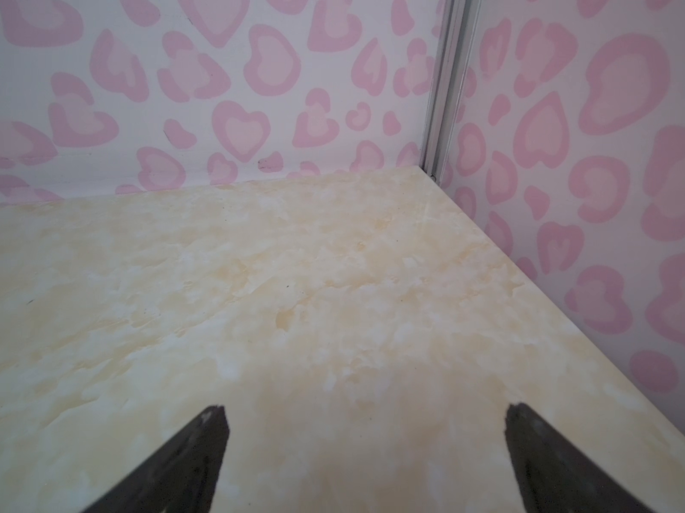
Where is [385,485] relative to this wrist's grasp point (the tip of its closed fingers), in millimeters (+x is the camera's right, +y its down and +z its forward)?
(18, 70, 66)

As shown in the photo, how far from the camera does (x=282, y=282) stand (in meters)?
0.28

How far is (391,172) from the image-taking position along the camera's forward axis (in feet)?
1.46

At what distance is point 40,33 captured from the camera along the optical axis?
1.051 ft

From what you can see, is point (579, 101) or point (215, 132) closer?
point (579, 101)

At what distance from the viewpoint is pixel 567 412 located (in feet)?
0.60

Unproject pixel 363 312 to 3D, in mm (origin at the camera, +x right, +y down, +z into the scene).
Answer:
(19, 46, 249)

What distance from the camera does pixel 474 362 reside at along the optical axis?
0.21 m

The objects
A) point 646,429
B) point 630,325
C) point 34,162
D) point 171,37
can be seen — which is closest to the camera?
point 646,429

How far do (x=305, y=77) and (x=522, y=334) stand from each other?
0.39 metres

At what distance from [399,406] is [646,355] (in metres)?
0.24

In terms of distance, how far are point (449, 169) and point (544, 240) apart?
7.85 inches

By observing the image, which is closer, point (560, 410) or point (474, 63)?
point (560, 410)

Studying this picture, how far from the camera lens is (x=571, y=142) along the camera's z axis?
0.28 meters

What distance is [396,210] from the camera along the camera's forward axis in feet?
1.21

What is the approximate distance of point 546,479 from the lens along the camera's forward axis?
7.0 centimetres

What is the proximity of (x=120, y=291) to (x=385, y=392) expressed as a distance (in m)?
0.24

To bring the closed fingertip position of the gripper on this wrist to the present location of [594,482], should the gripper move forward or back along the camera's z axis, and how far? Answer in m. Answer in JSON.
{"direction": "back", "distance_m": 0.036}

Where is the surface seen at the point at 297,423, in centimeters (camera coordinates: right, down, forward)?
(-2.8, 10.0, 18.5)

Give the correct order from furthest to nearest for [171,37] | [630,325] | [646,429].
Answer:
[171,37] → [630,325] → [646,429]

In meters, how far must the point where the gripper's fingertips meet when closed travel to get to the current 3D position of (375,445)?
0.10

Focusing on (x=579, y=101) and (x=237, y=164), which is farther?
(x=237, y=164)

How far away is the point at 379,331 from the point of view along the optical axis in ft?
0.77

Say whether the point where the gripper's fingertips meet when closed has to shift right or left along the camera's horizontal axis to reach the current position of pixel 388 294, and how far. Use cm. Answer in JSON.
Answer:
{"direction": "right", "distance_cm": 3.6}

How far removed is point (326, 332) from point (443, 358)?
0.09 meters

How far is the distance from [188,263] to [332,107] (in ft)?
0.92

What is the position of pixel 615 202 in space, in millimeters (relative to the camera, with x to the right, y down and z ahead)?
(250, -47, 244)
